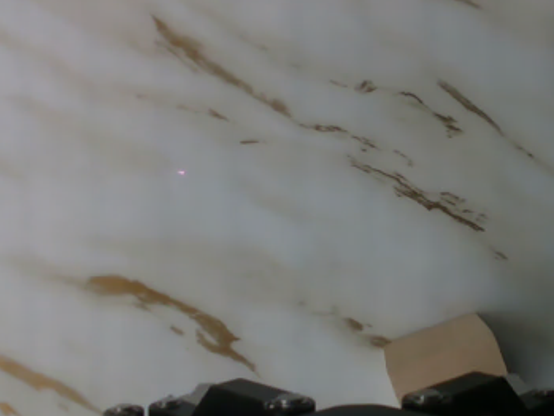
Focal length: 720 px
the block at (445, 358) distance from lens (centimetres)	34.4
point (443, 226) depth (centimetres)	39.8
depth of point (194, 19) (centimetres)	40.9
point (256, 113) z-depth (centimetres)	40.7
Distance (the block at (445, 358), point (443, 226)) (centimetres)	8.4
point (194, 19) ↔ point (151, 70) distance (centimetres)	3.7
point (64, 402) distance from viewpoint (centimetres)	42.7
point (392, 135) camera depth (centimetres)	40.0
